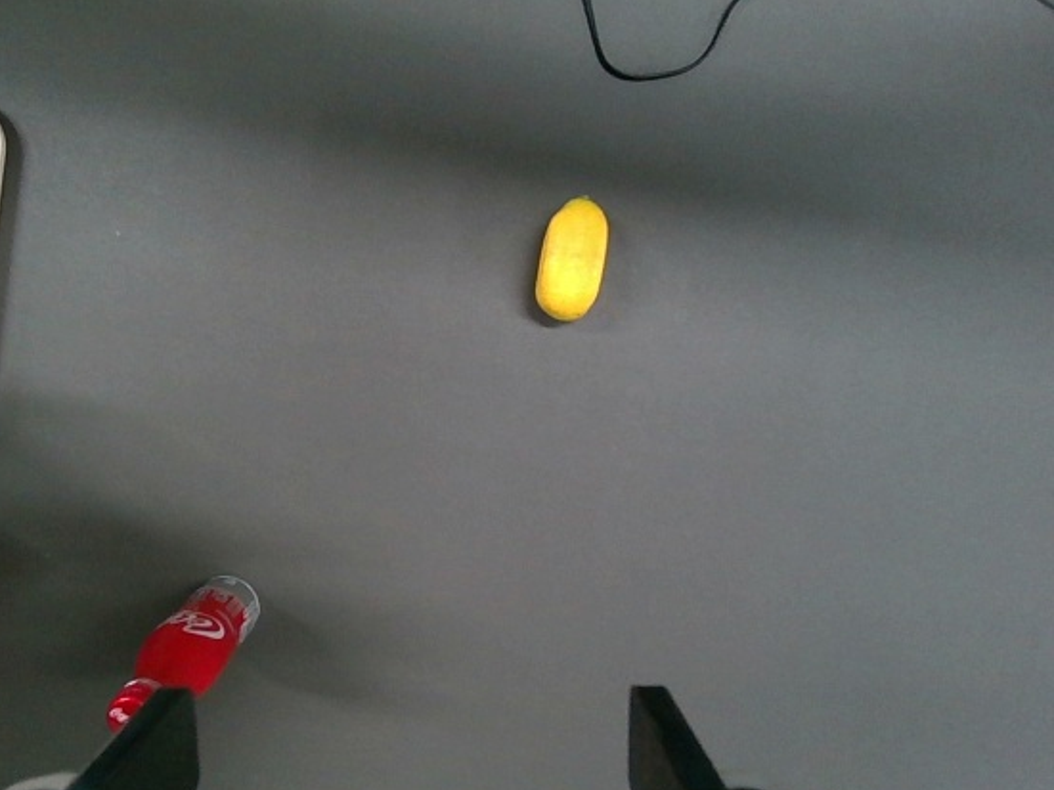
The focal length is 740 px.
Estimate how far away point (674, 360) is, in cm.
58.3
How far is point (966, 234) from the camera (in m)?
0.580
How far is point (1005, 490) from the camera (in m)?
0.606
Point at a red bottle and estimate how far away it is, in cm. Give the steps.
Pixel: (188, 649)
Endpoints: (154, 631), (208, 685)
Apparent size = sqrt((208 - 154)**2 + (685 - 631)**2) = 76 px
Real size ~ 5.0 cm
Distance = focal length * real size / apparent size = 740 * 5.0 / 76 = 48.7 cm
